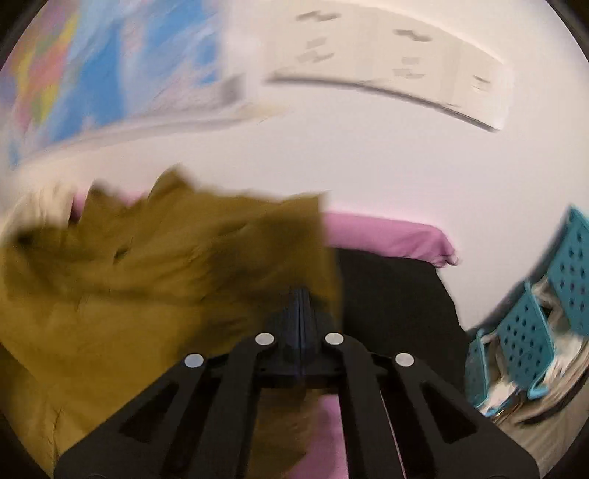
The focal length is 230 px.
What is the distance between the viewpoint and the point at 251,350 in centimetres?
7.2

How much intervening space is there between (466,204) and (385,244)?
131 mm

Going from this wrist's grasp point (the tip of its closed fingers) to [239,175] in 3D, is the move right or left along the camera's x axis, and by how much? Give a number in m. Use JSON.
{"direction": "left", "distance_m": 0.065}

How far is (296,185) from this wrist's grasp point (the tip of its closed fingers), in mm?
161

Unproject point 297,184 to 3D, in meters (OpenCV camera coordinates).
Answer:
(0.004, -0.064, 0.255)

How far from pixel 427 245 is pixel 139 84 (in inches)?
16.16

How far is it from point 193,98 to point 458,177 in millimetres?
314

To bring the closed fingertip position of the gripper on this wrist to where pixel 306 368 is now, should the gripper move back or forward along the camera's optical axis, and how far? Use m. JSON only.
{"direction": "back", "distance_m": 0.059}

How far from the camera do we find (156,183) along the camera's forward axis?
0.242 m

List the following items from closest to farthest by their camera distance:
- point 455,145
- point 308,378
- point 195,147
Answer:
point 308,378, point 455,145, point 195,147

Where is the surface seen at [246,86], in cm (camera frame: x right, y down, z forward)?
(-4.7, -15.2, 18.2)

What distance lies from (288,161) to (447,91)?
19.3 centimetres

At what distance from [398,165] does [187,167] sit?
0.808 feet

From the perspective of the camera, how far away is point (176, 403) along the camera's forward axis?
0.151 ft

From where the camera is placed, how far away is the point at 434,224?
10.33 inches

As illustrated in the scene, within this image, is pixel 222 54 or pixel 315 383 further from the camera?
pixel 222 54

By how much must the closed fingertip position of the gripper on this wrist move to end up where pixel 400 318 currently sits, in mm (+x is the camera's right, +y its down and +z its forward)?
(78, 21, 21)

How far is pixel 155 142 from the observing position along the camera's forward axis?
0.227 metres

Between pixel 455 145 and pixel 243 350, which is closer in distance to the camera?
pixel 243 350

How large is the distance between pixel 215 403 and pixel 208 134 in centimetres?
24.8

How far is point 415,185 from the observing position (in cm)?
23.3

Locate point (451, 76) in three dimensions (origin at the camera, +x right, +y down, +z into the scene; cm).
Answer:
(15.7, -16.4, 13.9)

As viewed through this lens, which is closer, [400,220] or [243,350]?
[243,350]

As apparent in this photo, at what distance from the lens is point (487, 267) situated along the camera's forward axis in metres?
0.297

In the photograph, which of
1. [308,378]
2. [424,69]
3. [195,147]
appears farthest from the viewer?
[195,147]

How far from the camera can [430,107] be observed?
170 millimetres

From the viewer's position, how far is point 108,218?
231mm
